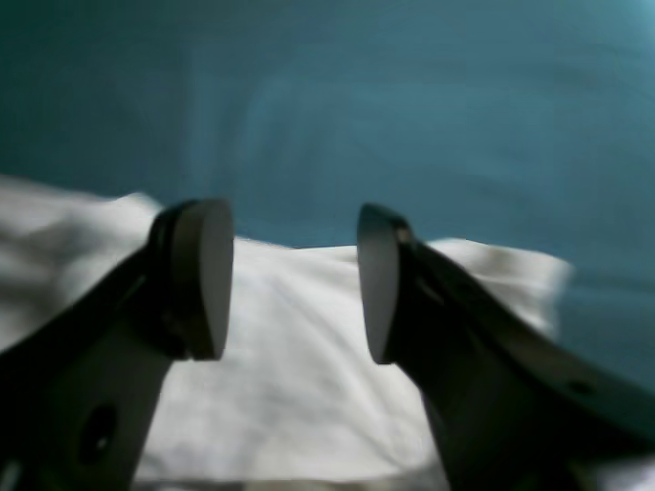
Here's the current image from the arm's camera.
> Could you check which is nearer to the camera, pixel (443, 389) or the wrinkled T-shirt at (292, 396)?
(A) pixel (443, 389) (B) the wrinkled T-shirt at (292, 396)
A
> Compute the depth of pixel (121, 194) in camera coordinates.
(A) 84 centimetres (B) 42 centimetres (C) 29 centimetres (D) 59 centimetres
C
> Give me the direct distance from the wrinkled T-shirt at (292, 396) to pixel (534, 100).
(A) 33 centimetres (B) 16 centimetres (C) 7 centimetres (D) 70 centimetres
A
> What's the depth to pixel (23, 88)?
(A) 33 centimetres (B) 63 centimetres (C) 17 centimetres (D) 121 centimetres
A
